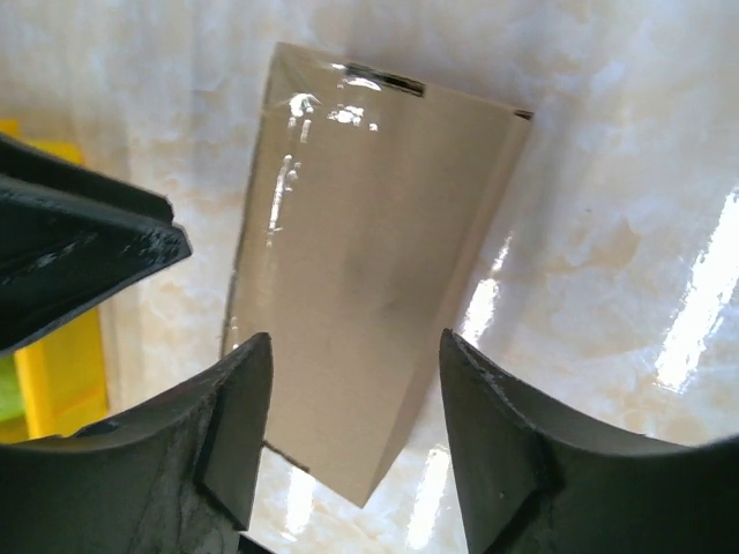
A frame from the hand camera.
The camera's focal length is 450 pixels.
### distance from camera to the box at (370, 254)?
(1) 35.7 centimeters (2) 17.0 centimeters
2

### distance from camera to the spot at (561, 137)?
(1) 72.5 centimeters (2) 18.0 centimeters (3) 36.1 centimeters
2

### distance from camera to the spot at (696, 438)?
(1) 9.5 centimeters (2) 18.7 centimeters
2

### distance from camera to the spot at (42, 90)?
(1) 4.5 centimeters (2) 30.5 centimeters (3) 16.1 centimeters (4) 8.5 centimeters
2

### distance from camera to the spot at (161, 150)?
(1) 27.3 centimeters (2) 13.8 centimeters (3) 7.0 centimeters
1

### distance from camera to the spot at (655, 169)?
(1) 16.9 centimeters (2) 9.2 centimeters (3) 5.0 centimeters
1

